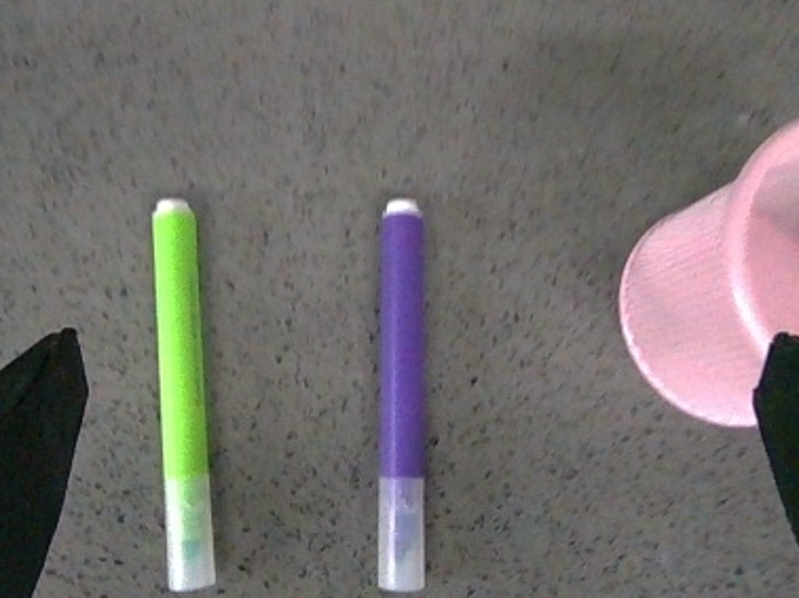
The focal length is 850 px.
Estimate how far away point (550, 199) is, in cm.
31.2
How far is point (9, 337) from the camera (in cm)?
29.6
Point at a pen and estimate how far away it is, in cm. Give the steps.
Location: (404, 229)
Edges: (401, 199), (401, 590)
Span in pixels = 590 - 199 = 391 px
Actual span ≈ 13.0 cm
Distance from the camera = focal length × actual span / span in pixels = 850 × 13.0 / 391 = 28.3 cm
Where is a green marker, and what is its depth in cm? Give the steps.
Location: (174, 220)
Edges: (171, 199), (192, 587)
Span in pixels = √((192 - 171)² + (587 - 199)²) = 389 px
Actual span ≈ 12.8 cm
Distance from the camera = focal length × actual span / span in pixels = 850 × 12.8 / 389 = 28.0 cm
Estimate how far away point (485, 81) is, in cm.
32.8
